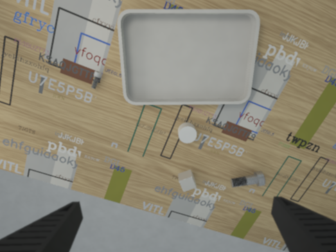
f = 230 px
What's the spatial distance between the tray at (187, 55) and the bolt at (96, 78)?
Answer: 16.1 cm
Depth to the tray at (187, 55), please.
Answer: 39.1 cm
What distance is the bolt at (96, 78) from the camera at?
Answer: 39.8 cm
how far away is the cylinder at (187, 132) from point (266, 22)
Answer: 22.5 cm
